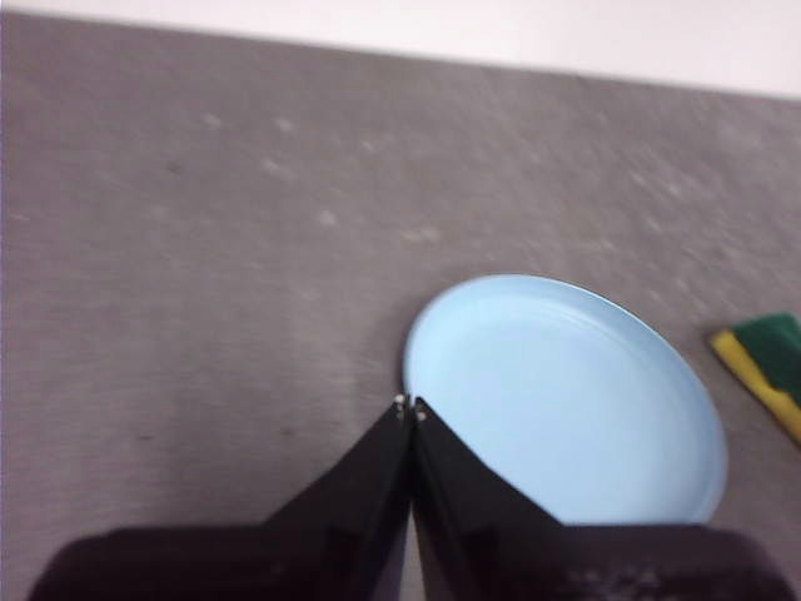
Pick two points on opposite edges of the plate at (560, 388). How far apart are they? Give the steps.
Real span ≈ 20.4 cm
Edge pixels: (441, 294), (712, 511)
Span in pixels = sqrt((712 - 441)^2 + (511 - 294)^2) = 347 px
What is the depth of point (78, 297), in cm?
35.3
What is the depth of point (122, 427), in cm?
30.2
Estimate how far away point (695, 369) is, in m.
0.429
